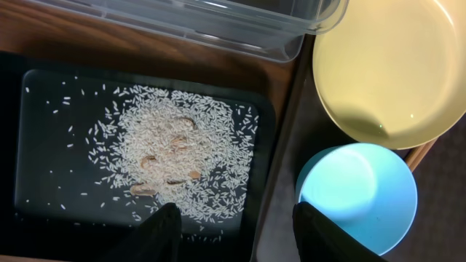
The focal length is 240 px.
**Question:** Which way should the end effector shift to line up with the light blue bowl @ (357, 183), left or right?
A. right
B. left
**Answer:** A.

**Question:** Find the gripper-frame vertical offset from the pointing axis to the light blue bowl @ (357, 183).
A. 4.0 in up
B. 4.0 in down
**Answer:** B.

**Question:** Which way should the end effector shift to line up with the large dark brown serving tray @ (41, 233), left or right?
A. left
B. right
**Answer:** A.

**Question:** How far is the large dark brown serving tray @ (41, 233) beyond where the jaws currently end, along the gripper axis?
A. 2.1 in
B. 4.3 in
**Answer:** B.

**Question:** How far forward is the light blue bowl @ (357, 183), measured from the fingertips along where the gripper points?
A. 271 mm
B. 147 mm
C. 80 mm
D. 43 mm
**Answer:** B.

